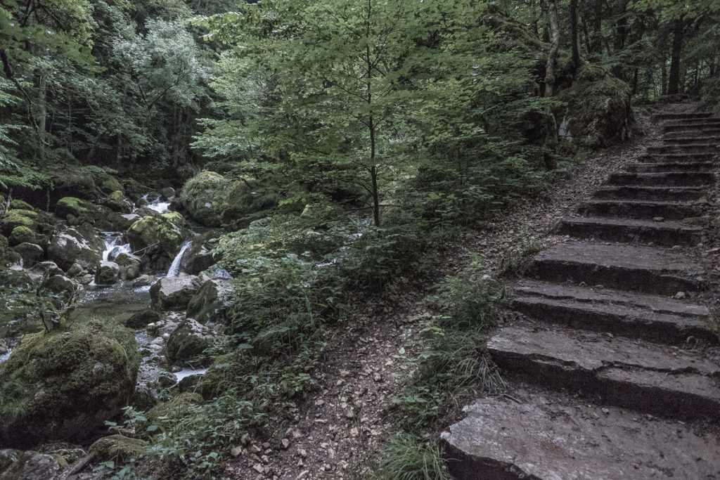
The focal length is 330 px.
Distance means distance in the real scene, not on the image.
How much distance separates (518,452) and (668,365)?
1.48m

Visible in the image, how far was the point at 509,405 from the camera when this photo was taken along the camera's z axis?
2.56 meters

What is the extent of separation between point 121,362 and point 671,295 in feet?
22.3

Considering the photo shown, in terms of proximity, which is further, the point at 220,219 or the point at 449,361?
the point at 220,219

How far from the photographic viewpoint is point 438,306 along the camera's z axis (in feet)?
13.4

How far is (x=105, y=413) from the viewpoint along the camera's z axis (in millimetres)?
4418

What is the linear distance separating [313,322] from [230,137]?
289 centimetres

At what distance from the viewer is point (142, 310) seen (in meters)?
9.12

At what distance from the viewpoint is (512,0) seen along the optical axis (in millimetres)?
11328

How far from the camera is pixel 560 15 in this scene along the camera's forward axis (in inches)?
485

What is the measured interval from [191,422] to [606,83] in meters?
11.2

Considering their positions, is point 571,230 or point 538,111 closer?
point 571,230

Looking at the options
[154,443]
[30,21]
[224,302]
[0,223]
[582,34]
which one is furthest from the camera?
[582,34]

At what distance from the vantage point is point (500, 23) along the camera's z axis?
963 centimetres

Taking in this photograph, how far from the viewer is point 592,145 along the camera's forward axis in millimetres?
8188

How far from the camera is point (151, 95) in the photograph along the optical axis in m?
19.3

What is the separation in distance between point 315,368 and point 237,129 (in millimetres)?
3143

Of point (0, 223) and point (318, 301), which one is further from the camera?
point (0, 223)

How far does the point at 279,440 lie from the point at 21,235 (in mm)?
14077

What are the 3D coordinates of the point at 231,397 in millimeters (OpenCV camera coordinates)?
(-1309, 1606, 3363)

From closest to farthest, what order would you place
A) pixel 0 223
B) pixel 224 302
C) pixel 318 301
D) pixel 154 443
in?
pixel 154 443
pixel 318 301
pixel 224 302
pixel 0 223

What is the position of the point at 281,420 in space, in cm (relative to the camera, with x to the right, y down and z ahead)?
(-75, 173, 315)

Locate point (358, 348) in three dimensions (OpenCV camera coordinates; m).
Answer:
(-0.02, 1.27, 3.86)
